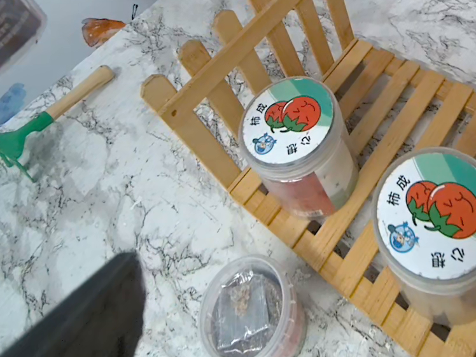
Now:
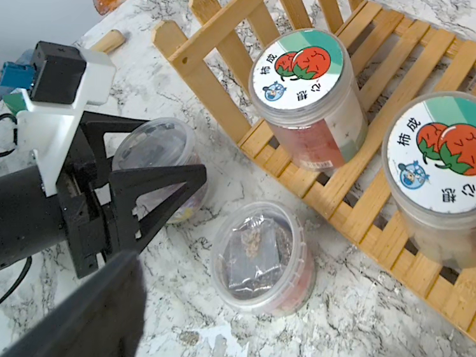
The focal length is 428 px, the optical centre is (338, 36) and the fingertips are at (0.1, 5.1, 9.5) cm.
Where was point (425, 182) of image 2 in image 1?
[414, 245]
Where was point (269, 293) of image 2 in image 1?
[259, 355]
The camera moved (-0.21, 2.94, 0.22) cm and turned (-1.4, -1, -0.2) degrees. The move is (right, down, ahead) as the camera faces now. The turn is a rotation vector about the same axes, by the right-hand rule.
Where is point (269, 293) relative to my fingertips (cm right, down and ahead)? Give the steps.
Match in image 1: (259, 355)
Lens distortion: small, but non-square pixels can throw off triangulation
Estimated depth ≈ 28.3 cm
Right of the camera ≈ -4.6 cm
Down from the camera ≈ 15.8 cm
Offset = (right, down, depth) − fingertips = (-4.6, 15.8, 28.3) − (0.1, 5.1, 9.5) = (-4.7, 10.7, 18.8) cm
If I closed now, would that point be between the fingertips? no
